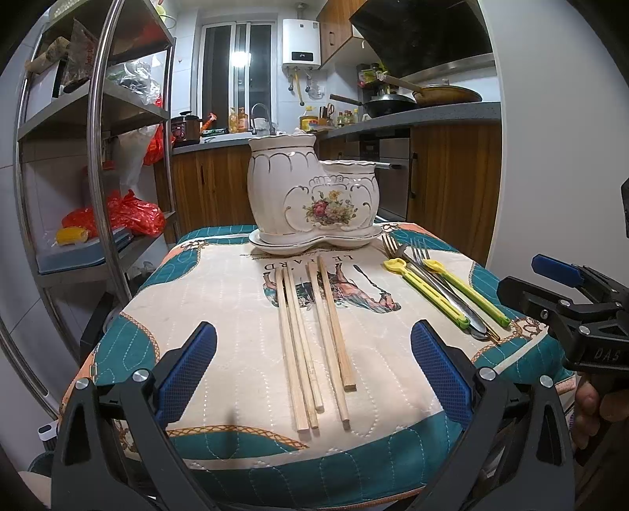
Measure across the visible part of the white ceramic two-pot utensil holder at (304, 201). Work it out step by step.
Actual span ≈ 16.4 cm
Opposite edges: (248, 195), (378, 187)
Span in pixels = sqrt((378 - 248)^2 + (195 - 187)^2) = 130 px
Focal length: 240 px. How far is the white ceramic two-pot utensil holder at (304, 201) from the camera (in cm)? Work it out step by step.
Depth = focal length * actual span / span in pixels = 240 * 16.4 / 130 = 30.3 cm
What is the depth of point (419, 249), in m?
0.32
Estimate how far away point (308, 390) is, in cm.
12.5
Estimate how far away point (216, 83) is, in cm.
176.3
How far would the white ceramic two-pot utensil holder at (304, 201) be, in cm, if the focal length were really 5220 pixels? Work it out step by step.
Depth = focal length * actual span / span in pixels = 5220 * 16.4 / 130 = 658.5 cm
